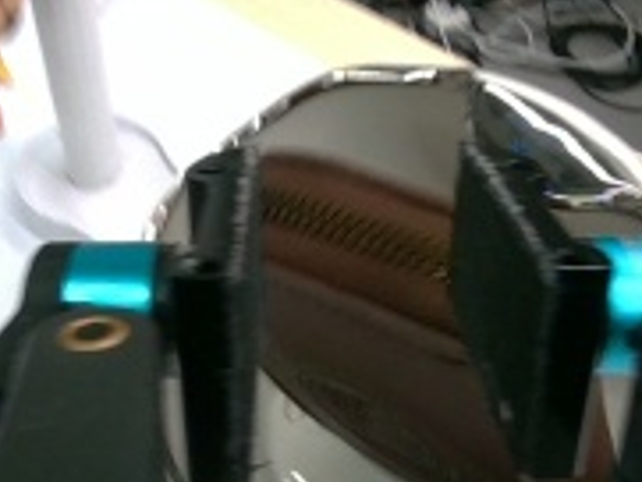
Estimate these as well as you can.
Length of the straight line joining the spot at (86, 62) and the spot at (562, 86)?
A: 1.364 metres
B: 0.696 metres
A
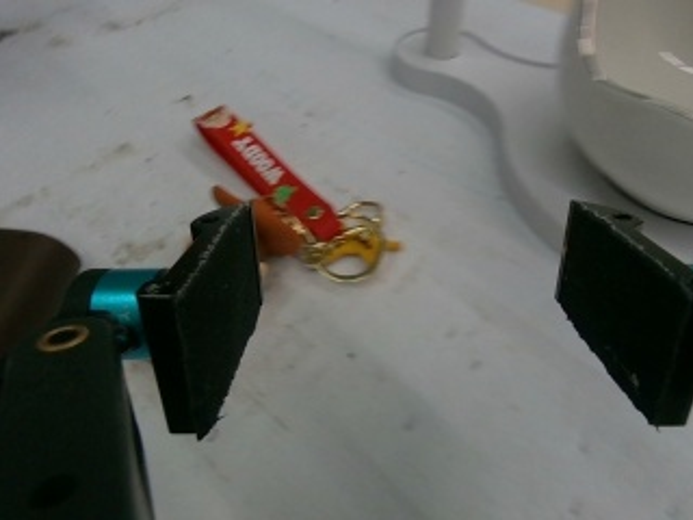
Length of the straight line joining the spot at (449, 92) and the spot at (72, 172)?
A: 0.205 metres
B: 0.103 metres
A
